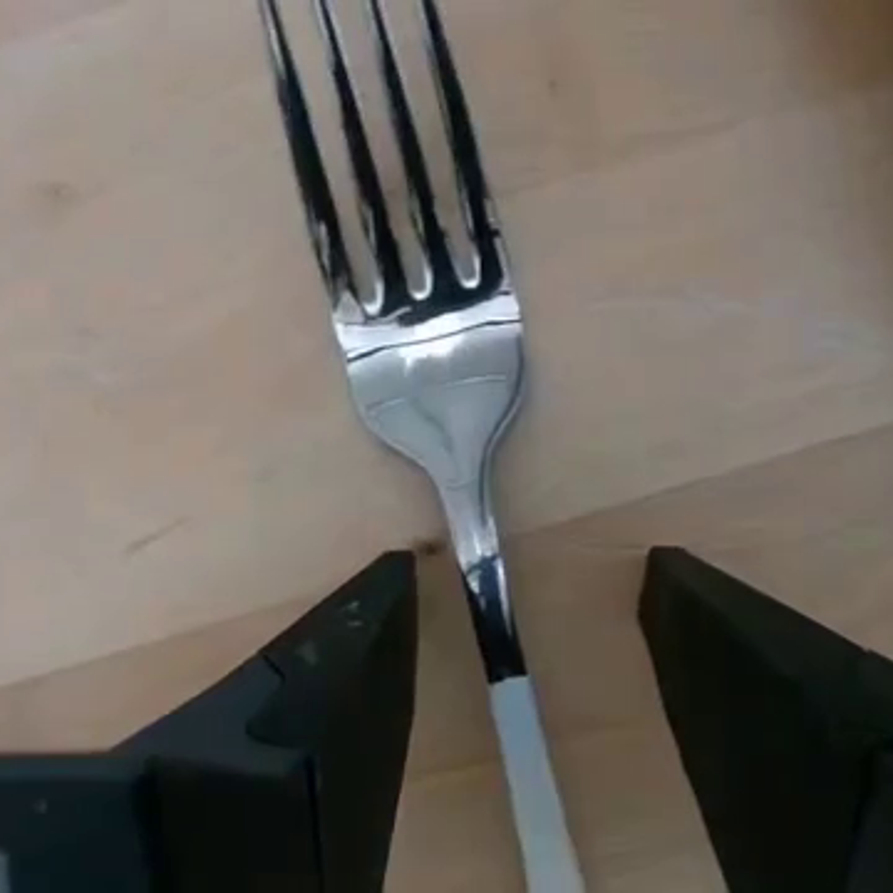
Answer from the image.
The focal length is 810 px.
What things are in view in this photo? A metal fork on a wooden surface, with two dark gripper jaws at the lower left and lower right.
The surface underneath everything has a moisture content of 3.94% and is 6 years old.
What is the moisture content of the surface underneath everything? 3.94%
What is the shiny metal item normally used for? Picking up and eating food
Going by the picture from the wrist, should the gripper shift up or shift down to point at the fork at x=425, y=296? up
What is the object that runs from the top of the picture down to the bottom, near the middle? It is a fork.
